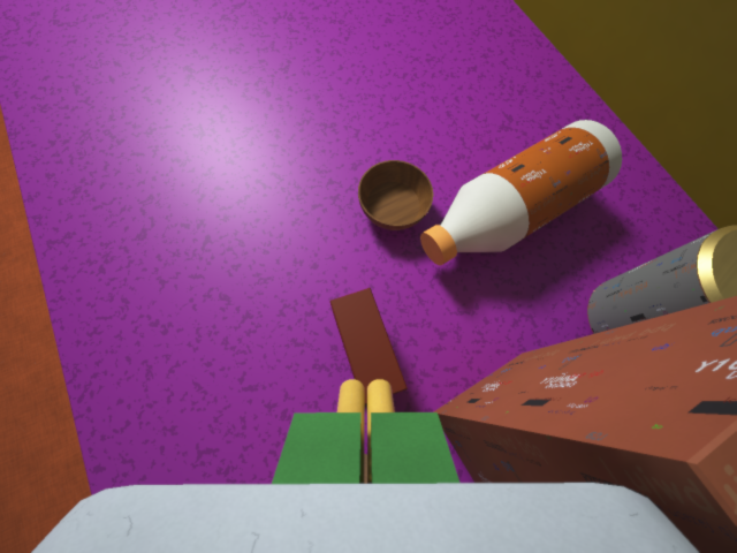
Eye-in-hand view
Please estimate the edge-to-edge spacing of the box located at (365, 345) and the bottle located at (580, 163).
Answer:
0.062 meters
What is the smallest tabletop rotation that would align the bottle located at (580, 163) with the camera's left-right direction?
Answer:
33 degrees
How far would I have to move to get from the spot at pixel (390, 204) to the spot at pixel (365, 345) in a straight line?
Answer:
0.145 meters
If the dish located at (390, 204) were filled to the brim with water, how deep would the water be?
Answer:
0.021 meters
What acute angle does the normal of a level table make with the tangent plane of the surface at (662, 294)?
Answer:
0 degrees
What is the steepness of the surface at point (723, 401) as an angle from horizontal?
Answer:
90 degrees
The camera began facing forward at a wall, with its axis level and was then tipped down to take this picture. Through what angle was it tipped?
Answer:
71 degrees
